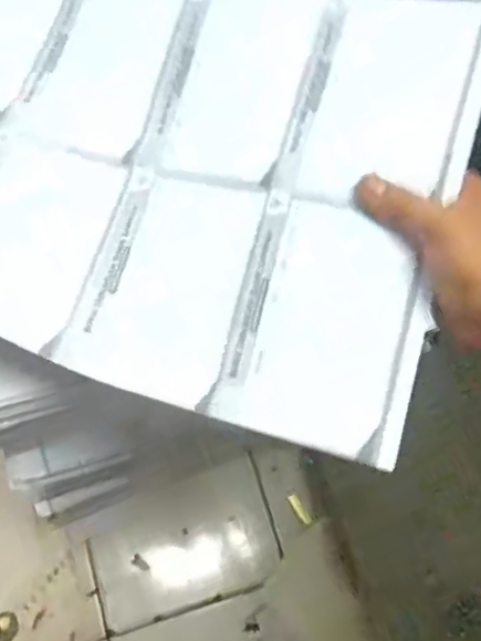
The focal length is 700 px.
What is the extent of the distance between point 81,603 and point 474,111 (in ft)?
3.15

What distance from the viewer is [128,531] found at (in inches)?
45.02

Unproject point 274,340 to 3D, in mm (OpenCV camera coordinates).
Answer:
(22, 12, 454)

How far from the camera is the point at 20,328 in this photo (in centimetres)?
45.2

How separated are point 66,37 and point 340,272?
0.29m

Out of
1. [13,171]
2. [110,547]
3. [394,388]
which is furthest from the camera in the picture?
[110,547]

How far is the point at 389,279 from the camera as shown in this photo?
44.3 cm

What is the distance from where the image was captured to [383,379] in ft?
1.44

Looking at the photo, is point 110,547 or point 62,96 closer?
point 62,96

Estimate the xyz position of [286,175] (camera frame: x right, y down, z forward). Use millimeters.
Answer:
(31, -96, 459)

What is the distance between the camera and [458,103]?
43.5 centimetres

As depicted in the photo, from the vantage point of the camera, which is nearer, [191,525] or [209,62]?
[209,62]

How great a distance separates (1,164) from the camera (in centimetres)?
49.2

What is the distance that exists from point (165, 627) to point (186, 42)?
910 millimetres

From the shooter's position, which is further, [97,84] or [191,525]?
[191,525]

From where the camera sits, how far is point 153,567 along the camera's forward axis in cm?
113.5

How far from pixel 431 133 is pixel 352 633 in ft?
3.06

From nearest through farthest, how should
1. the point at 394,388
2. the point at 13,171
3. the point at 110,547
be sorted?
the point at 394,388 → the point at 13,171 → the point at 110,547

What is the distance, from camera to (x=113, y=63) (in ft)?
1.75

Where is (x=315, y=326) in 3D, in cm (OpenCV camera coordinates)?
(4.8, 0.3, 45.1)

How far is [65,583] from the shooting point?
3.612ft

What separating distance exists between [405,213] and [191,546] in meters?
0.85

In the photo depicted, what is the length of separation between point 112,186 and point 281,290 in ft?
0.50
